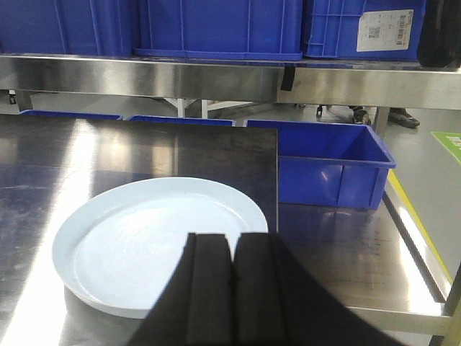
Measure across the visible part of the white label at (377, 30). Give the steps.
Real span ≈ 9.6 cm
Edges: (358, 31), (411, 29)
Apparent span = √((411 − 358)² + (31 − 29)²) = 53 px
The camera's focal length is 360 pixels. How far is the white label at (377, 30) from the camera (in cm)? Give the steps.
Distance from the camera = focal length × real span ÷ apparent span = 360 × 9.6 ÷ 53 = 65.2 cm
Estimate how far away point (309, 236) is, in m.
1.001
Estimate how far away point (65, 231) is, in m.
0.316
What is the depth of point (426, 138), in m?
2.182
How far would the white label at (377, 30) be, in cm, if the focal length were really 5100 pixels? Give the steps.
Distance from the camera = focal length × real span ÷ apparent span = 5100 × 9.6 ÷ 53 = 923.8 cm
